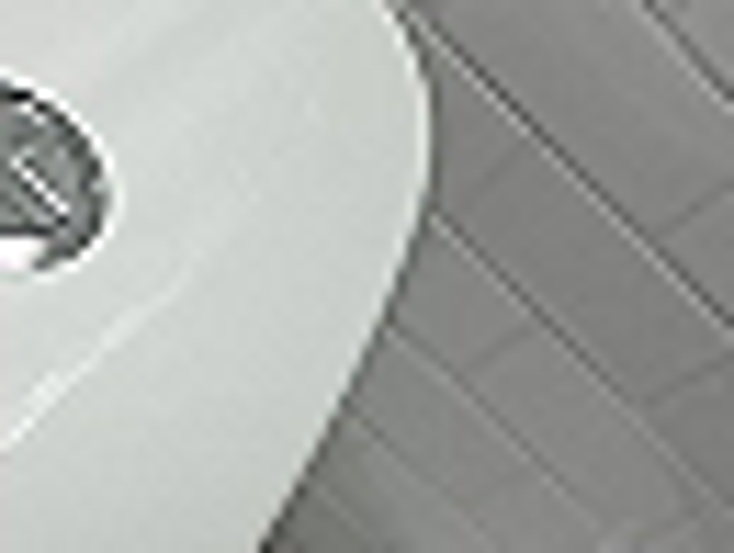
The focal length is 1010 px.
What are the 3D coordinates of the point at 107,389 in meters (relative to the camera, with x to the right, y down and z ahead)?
(-0.063, 0.028, 0.248)

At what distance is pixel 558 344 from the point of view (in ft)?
1.84

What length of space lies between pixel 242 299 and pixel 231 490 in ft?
0.19

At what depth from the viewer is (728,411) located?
0.54 meters

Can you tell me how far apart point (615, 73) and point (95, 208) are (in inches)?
10.83

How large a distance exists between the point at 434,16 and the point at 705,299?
0.19m

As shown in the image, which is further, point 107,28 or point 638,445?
point 638,445

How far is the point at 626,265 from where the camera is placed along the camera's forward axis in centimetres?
51.7

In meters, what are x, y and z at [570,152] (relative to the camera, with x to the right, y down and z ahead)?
(0.099, -0.060, 0.494)

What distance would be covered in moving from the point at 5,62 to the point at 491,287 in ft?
1.08

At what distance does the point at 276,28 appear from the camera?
13.97 inches

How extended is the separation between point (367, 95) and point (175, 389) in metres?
0.15

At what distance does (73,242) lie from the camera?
10.46 inches

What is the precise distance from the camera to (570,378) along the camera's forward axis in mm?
572

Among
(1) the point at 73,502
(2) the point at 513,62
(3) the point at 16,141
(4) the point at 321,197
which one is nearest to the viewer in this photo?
(1) the point at 73,502

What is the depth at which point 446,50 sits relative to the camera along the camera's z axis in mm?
490

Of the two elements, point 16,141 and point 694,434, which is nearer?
point 16,141

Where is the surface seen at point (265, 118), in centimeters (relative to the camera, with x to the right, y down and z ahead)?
(-3.2, -5.0, 32.8)

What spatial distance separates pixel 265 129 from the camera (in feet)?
1.07

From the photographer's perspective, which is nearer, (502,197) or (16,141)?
(16,141)

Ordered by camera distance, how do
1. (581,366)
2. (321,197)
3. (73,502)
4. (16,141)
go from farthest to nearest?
(581,366)
(321,197)
(16,141)
(73,502)

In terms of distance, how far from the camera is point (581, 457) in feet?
1.97

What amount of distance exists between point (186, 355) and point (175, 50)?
105 millimetres
